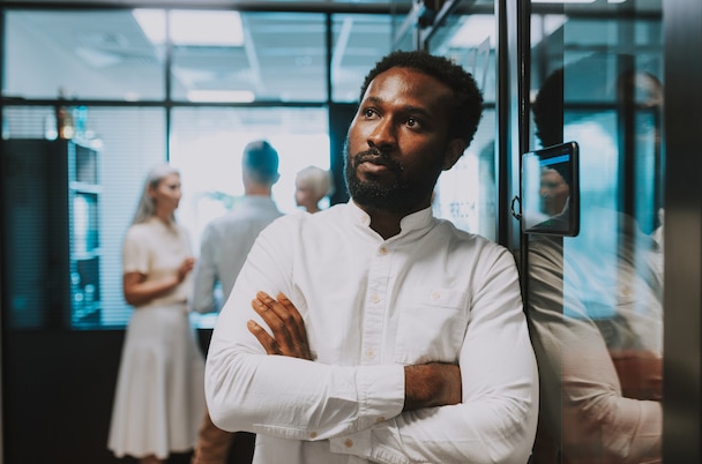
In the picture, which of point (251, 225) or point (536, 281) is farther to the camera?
point (251, 225)

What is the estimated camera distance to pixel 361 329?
1445 mm

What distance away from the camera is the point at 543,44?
1.59 m

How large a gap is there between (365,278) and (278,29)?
9.60ft

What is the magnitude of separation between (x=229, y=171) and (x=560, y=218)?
280 cm

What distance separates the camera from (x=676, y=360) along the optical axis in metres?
0.98

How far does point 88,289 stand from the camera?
3.94 metres

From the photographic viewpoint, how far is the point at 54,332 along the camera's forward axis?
392cm

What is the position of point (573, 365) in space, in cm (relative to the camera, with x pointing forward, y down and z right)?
(143, 27, 45)

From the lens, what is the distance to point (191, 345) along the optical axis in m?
3.64

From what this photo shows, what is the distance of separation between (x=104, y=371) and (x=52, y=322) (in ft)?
1.29

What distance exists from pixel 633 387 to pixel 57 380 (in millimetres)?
3492

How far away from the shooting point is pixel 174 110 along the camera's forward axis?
393 centimetres

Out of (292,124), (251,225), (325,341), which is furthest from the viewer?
(292,124)

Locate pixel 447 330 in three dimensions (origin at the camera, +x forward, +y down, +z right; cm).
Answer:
(142, 20, 19)

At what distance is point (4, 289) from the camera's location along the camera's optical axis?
3.91 m

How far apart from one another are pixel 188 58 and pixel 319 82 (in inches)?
29.7

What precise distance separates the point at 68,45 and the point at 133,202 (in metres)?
0.99

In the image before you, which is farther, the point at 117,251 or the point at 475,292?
the point at 117,251

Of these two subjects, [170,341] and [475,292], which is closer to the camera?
[475,292]

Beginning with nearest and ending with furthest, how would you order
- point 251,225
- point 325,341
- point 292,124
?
1. point 325,341
2. point 251,225
3. point 292,124

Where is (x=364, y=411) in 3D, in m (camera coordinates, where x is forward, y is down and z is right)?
(1.31, 0.33, 0.02)

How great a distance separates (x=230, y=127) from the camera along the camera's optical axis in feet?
12.9
